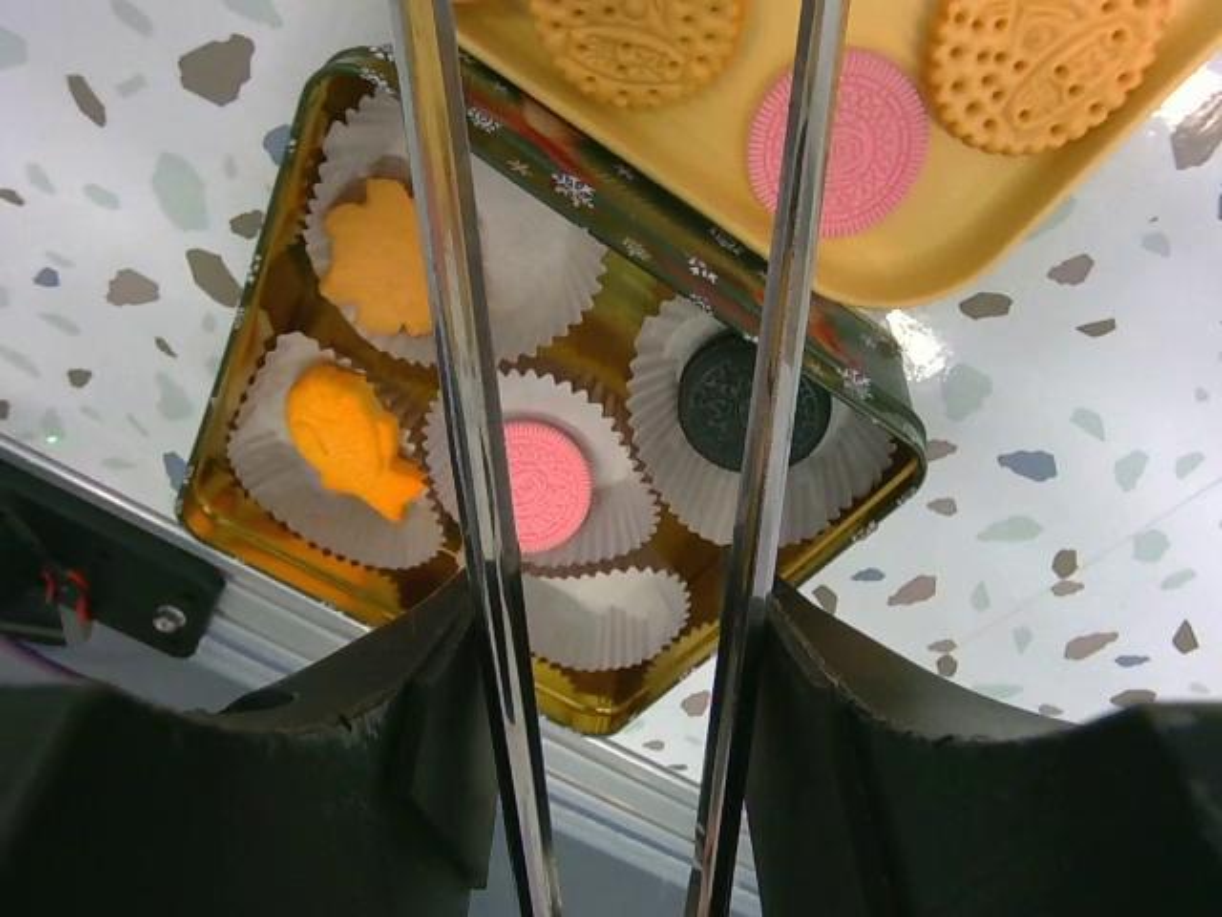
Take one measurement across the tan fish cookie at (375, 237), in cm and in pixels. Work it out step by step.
Physical size: about 4.2 cm
Edges: (375, 176), (375, 333)
Apparent size = 333 - 176 = 157 px
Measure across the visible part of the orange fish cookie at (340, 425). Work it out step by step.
Physical size: about 6.1 cm
Edges: (302, 373), (404, 514)
Apparent size = sqrt((404 - 302)^2 + (514 - 373)^2) = 174 px
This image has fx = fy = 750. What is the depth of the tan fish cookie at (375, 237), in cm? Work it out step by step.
Depth = focal length * physical size / apparent size = 750 * 4.2 / 157 = 20.1 cm
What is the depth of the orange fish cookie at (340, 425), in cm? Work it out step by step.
Depth = focal length * physical size / apparent size = 750 * 6.1 / 174 = 26.3 cm
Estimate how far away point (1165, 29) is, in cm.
16.1
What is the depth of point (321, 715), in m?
0.07
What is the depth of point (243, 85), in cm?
20.8
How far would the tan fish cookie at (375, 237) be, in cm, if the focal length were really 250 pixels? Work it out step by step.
Depth = focal length * physical size / apparent size = 250 * 4.2 / 157 = 6.7 cm
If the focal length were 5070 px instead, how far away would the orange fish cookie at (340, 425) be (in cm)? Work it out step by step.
Depth = focal length * physical size / apparent size = 5070 * 6.1 / 174 = 177.7 cm
